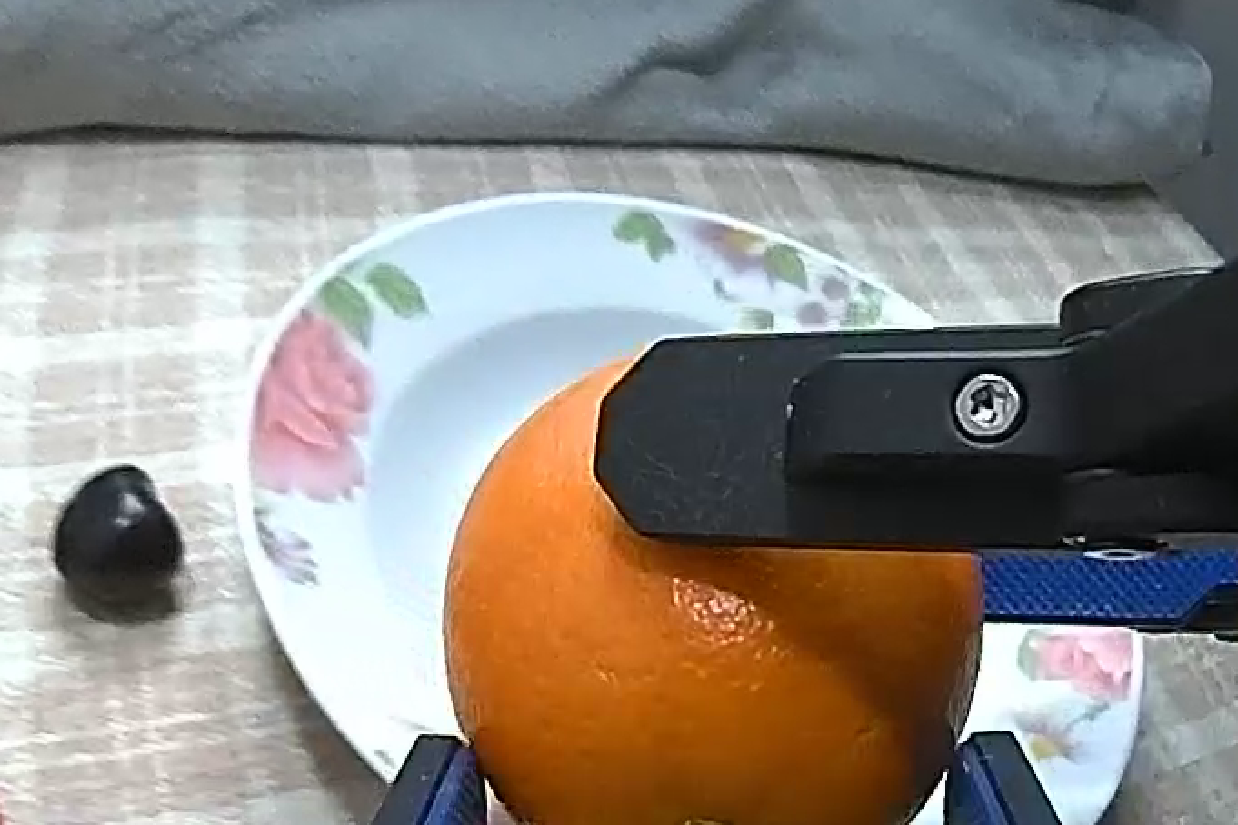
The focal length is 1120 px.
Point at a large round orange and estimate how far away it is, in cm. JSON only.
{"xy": [702, 725], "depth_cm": 10.4}
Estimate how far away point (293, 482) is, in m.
0.18
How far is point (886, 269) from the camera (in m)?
0.35
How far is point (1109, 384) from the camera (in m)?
0.08
